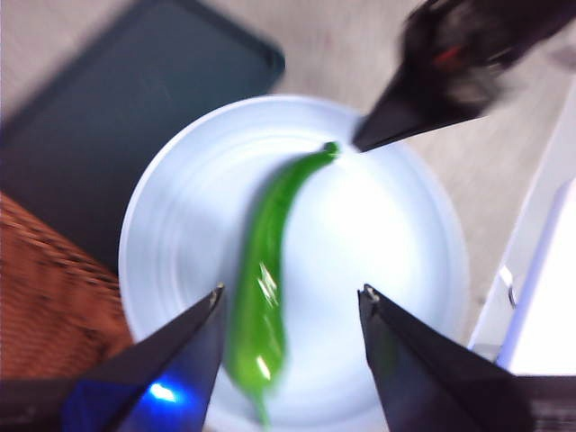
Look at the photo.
<question>Work out how far left or right the brown wicker basket at <63, 323> is from the claw.</question>
<answer>Left 16.3 centimetres</answer>
<question>What vertical correction in the tool frame aligns the tool tip with the brown wicker basket at <63, 323>?</question>
<answer>Down 10.1 centimetres</answer>
<question>Give the along-axis distance from the fingertip plane to the brown wicker basket at <63, 323>.</question>
<answer>About 13.0 centimetres</answer>
